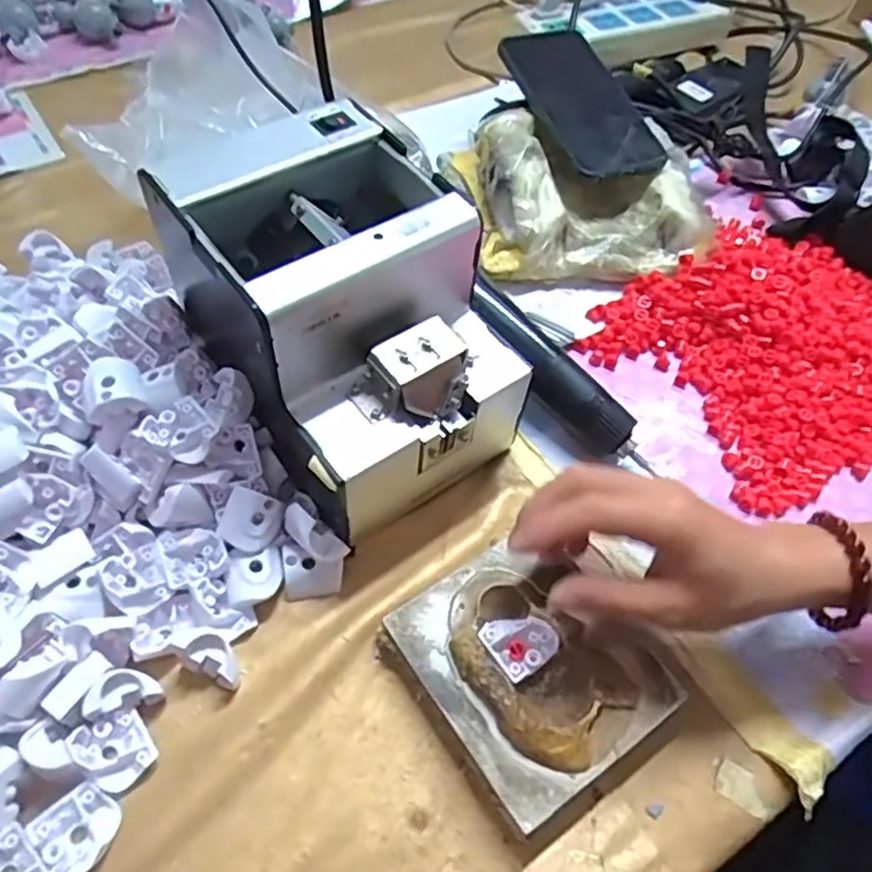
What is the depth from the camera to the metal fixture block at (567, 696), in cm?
35.2
